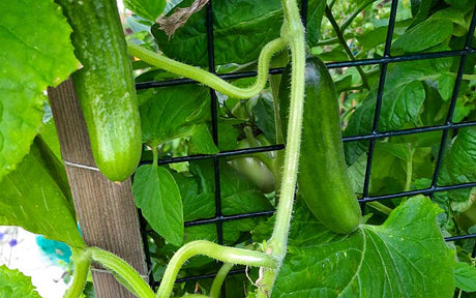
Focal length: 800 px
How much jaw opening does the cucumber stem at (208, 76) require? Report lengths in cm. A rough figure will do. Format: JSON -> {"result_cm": 1}
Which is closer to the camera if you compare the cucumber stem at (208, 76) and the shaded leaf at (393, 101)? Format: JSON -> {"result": "cucumber stem"}
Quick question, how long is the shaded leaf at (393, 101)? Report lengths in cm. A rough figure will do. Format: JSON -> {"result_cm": 13}
